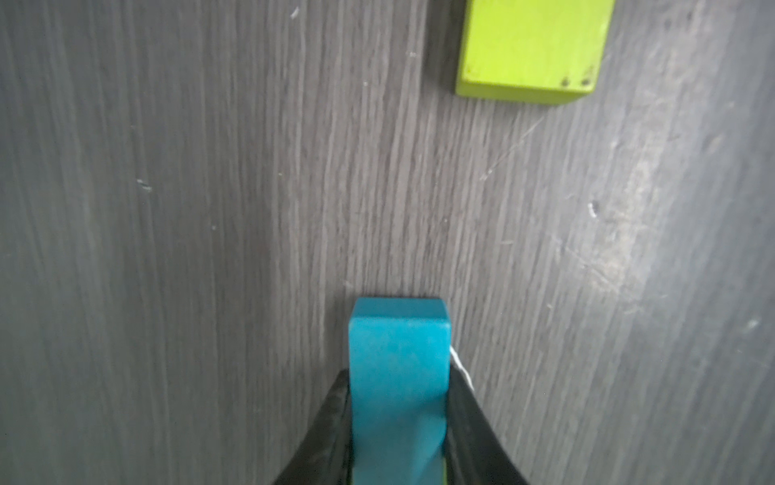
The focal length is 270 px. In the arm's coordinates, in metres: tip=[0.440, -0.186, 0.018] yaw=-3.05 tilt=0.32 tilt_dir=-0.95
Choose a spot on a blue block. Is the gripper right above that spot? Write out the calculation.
Blue block: at (399, 329)
Where the gripper would land: (394, 387)
Error right in the picture ≈ 0.005 m
Error up in the picture ≈ 0.031 m
Picture right, in the arm's axes = (cos(yaw), sin(yaw)) = (cos(-3.05), sin(-3.05)) = (-0.996, -0.091)
Picture up, in the arm's axes = (-sin(yaw), cos(yaw)) = (0.091, -0.996)
Move = error right × picture right + error up × picture up = 0.005 × (-0.996, -0.091) + 0.031 × (0.091, -0.996) = (-0.002, -0.031) m
Goal = tip + move = (0.440, -0.186) + (-0.002, -0.031) = (0.438, -0.217) m
Distance to move = √((-0.002)² + (-0.031)²) = 0.031 m
Lined up (within 0.02 m)? 0.031 ≥ 0.02, so no
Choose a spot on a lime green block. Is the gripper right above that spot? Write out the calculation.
Lime green block: at (531, 51)
Where the gripper would land: (394, 387)
Error right in the picture ≈ 0.033 m
Error up in the picture ≈ 0.092 m
Picture right, in the arm's axes = (cos(yaw), sin(yaw)) = (cos(-3.05), sin(-3.05)) = (-0.996, -0.091)
Picture up, in the arm's axes = (-sin(yaw), cos(yaw)) = (0.091, -0.996)
Move = error right × picture right + error up × picture up = 0.033 × (-0.996, -0.091) + 0.092 × (0.091, -0.996) = (-0.024, -0.095) m
Goal = tip + move = (0.440, -0.186) + (-0.024, -0.095) = (0.416, -0.281) m
Distance to move = √((-0.024)² + (-0.095)²) = 0.098 m
Lined up (within 0.02 m)? 0.098 ≥ 0.02, so no
